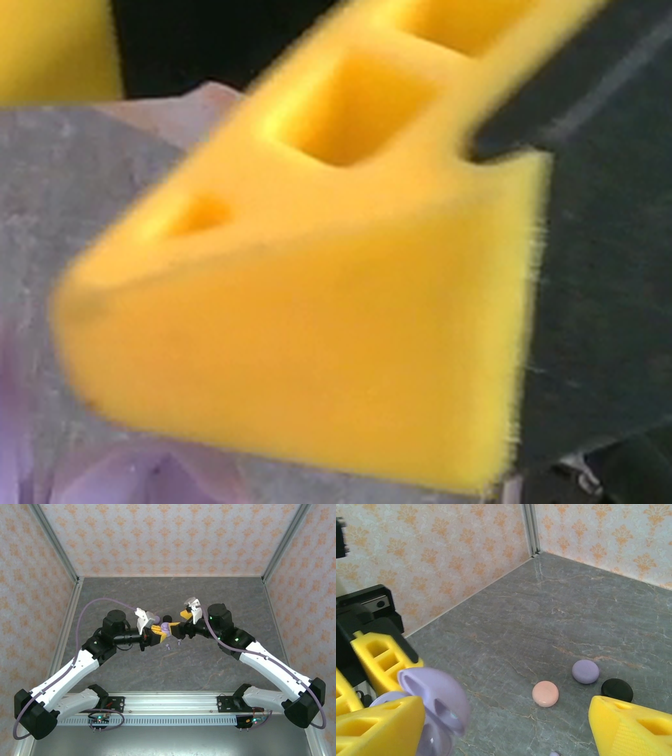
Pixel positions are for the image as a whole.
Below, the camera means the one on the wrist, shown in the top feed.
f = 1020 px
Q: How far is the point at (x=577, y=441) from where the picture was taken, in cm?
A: Approximately 9.8 cm.
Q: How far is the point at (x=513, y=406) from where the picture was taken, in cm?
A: Approximately 8.6 cm.
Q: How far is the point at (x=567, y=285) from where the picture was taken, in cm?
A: Approximately 8.3 cm.
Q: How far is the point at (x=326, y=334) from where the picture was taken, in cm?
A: Approximately 8.0 cm.
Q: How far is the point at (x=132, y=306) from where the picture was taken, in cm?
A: Approximately 7.8 cm.
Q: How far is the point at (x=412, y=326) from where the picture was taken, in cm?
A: Approximately 7.9 cm.
